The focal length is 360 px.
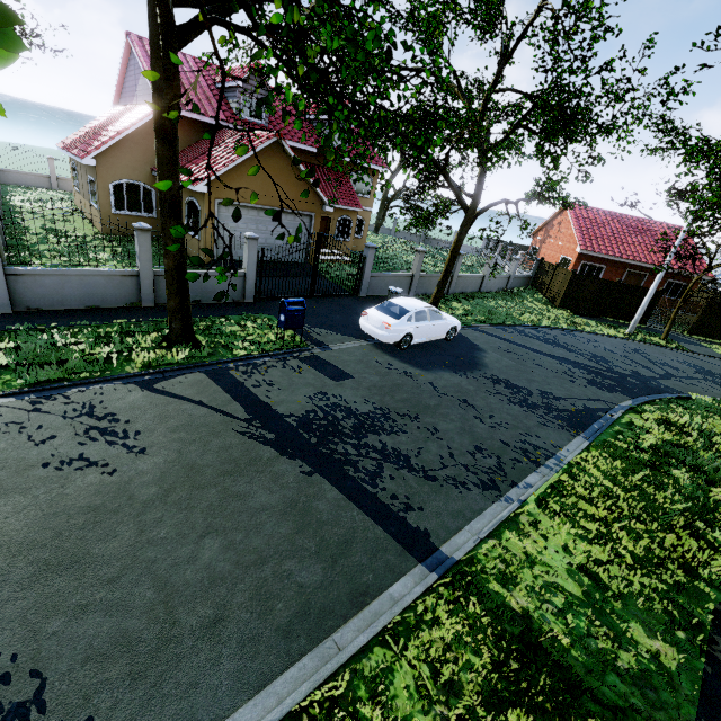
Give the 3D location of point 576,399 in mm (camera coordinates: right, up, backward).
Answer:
(6994, -1260, -11688)

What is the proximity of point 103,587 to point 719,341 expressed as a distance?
114ft

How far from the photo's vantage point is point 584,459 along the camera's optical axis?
28.4ft

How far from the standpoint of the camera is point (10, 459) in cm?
553

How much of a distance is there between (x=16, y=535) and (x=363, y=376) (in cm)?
742

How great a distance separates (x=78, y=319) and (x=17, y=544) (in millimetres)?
7228

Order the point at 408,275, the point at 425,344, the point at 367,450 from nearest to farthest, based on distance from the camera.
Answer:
the point at 367,450 < the point at 425,344 < the point at 408,275

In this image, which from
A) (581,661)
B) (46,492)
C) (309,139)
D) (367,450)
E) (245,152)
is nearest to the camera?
(245,152)

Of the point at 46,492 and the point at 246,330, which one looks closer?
the point at 46,492

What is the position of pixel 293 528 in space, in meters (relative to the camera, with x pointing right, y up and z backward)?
(-1.00, -2.51, -5.38)

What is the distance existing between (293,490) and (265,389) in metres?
3.25

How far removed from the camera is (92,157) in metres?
16.8

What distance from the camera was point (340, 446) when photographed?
23.9ft

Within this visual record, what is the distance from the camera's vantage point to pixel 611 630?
482cm

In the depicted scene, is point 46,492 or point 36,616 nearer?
point 36,616

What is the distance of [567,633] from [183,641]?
469 cm

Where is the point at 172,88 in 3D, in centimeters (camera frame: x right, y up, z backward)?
(-360, 522, -691)

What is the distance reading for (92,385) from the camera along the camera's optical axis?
7574 millimetres

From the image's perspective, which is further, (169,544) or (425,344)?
(425,344)

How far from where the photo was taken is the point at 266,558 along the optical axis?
489 centimetres

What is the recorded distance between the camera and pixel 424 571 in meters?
5.19

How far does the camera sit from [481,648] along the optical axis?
4344 mm

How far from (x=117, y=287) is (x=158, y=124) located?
530 centimetres
